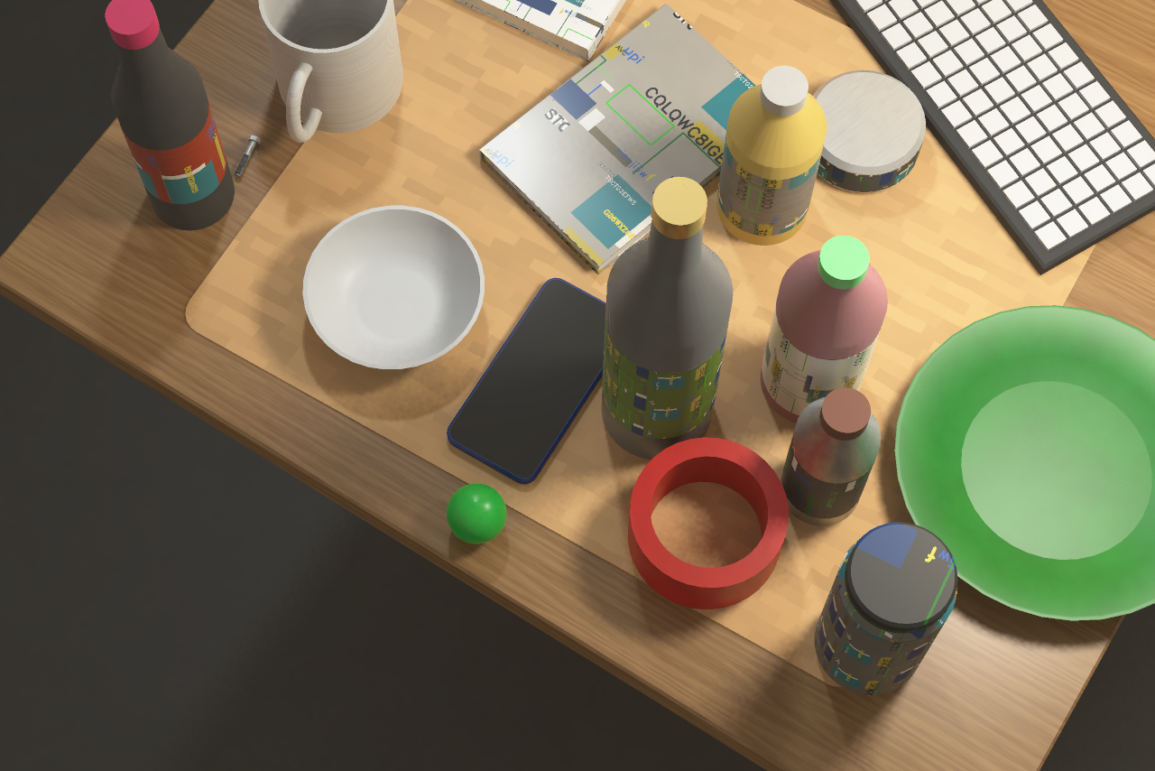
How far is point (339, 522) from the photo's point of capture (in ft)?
7.657

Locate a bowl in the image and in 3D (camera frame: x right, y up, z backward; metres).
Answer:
[393,287], at (-0.128, 0.068, -1.435)

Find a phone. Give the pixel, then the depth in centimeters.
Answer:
(534, 384), 140.2 centimeters

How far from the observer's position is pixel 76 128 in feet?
8.300

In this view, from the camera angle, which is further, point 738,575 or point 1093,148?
point 1093,148

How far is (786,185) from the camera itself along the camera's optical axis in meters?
1.373

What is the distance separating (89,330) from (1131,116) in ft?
2.479

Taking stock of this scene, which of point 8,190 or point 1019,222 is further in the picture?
point 8,190

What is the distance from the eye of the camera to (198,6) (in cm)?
259.9

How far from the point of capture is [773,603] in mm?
1352

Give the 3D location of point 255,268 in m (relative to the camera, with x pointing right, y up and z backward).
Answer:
(-0.226, 0.082, -1.444)

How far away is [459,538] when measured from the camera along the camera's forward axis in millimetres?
1352

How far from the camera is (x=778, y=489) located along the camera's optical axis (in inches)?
52.42

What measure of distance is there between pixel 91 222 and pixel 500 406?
32.6cm

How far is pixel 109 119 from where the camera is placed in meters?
2.535

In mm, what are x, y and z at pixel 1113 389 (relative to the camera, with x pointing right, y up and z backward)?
(367, -3, -1405)

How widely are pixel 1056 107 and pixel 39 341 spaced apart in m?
1.364

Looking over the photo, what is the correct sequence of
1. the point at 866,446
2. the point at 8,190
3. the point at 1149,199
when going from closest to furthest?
the point at 866,446
the point at 1149,199
the point at 8,190

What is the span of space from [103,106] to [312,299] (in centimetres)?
124.0
